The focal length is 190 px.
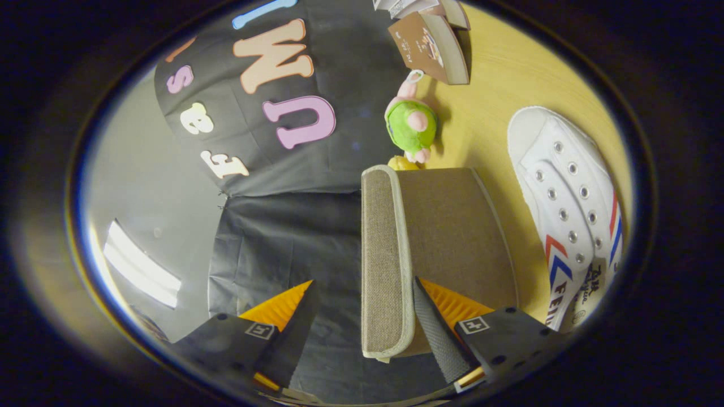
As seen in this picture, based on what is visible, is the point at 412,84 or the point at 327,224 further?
the point at 327,224

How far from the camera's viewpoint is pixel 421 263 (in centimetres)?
17.5

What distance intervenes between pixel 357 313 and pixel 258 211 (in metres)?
0.99

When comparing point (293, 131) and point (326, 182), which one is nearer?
point (293, 131)

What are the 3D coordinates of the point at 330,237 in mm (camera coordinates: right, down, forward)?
(-197, 168, 983)

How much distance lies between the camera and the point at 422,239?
0.19 metres

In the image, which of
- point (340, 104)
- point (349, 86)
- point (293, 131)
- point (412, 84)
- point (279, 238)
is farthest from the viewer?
point (279, 238)

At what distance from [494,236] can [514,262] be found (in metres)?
0.05

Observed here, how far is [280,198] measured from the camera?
1.19m

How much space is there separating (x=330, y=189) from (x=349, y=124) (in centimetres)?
55.4

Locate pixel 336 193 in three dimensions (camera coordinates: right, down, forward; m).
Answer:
(-0.194, -0.124, 1.158)

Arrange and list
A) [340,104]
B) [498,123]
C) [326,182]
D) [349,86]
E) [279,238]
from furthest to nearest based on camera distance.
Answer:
[326,182] > [279,238] > [340,104] > [349,86] > [498,123]

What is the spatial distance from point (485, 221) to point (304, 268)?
2.971 feet

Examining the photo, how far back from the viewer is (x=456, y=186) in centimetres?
24.3

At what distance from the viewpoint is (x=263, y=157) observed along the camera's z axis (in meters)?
0.98

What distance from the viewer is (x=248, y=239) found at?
1.04m

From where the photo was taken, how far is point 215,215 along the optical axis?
1.42 m

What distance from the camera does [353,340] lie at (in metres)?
0.67

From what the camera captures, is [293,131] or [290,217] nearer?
[293,131]

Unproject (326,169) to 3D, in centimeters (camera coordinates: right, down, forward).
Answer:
(-23.8, -27.7, 105.5)

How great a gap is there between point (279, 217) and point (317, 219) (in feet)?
0.91

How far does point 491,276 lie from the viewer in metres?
0.17

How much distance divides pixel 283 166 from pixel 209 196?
3.675ft
